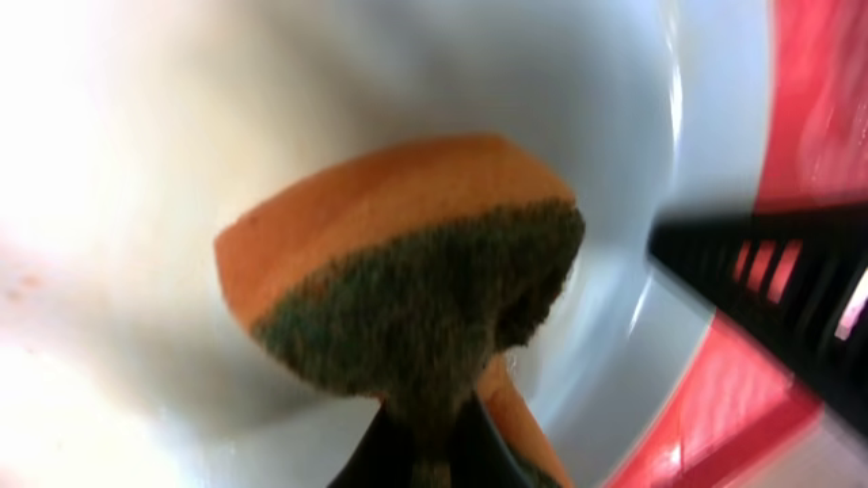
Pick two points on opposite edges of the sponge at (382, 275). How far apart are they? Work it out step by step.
Actual span ≈ 5.9 cm
Endpoints: (305, 379), (488, 135)
Apparent span = √((488 - 305)² + (379 - 135)²) = 305 px
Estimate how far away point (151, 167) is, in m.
0.065
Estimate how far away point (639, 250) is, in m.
0.135
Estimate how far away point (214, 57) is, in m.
0.064
